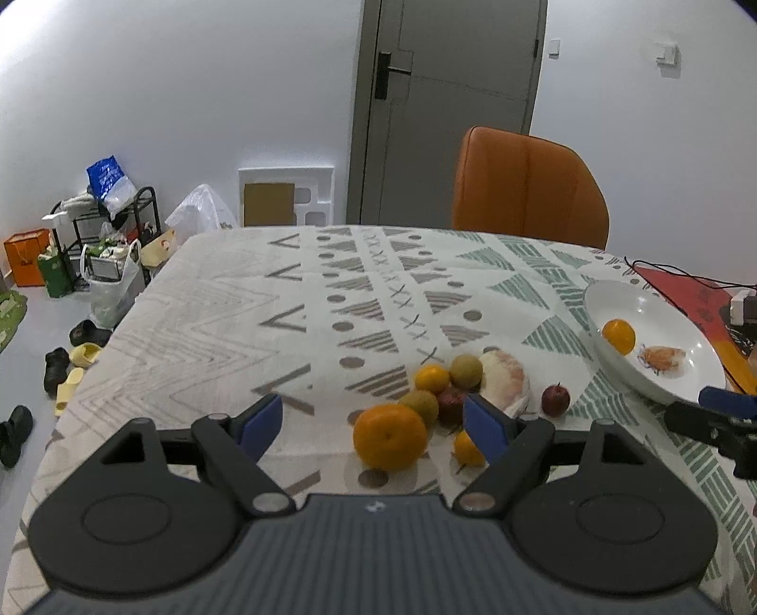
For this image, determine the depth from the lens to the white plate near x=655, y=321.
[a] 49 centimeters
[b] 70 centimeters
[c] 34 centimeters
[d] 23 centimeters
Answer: [c] 34 centimeters
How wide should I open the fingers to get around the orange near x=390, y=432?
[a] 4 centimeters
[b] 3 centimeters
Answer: [a] 4 centimeters
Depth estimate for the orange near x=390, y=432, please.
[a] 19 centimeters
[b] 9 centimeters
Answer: [a] 19 centimeters
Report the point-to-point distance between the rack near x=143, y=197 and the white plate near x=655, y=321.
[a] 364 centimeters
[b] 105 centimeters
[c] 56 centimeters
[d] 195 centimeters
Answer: [d] 195 centimeters
